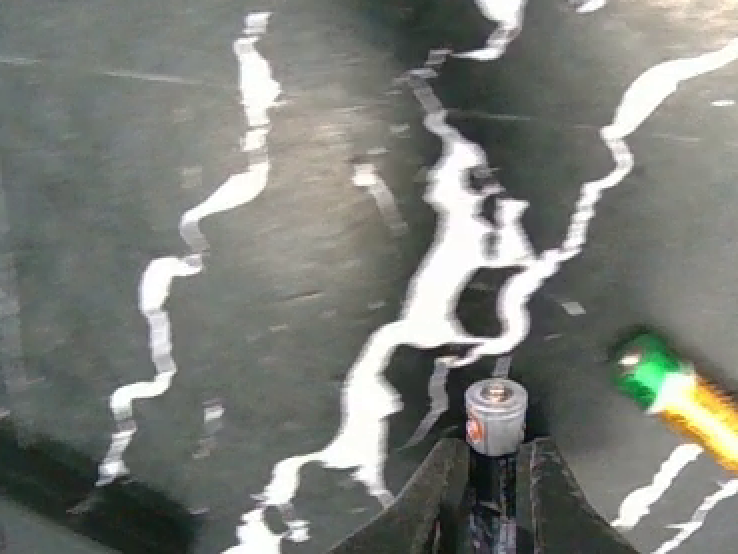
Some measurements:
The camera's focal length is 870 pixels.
Query: Depth to the point at (67, 333), please. Answer in a sentence.
Result: Measured from the camera, the point at (67, 333) is 0.153 m away.
Query: What's the length of the vector from the point at (103, 99) to the point at (5, 263)? Answer in a sentence.
Result: The real-world distance between the point at (103, 99) and the point at (5, 263) is approximately 0.033 m.
Query: Looking at this photo, what's the depth of the point at (255, 157)? Answer in a sentence.
Result: The point at (255, 157) appears at a camera distance of 0.137 m.
Query: Give me the depth of the point at (407, 191). Answer in a sentence.
Result: The camera sees the point at (407, 191) at a depth of 0.135 m.
Query: how far is the point at (165, 175) from the point at (67, 333) in real life
Answer in a sentence.
Result: The estimated distance from the point at (165, 175) to the point at (67, 333) is 0.034 m.
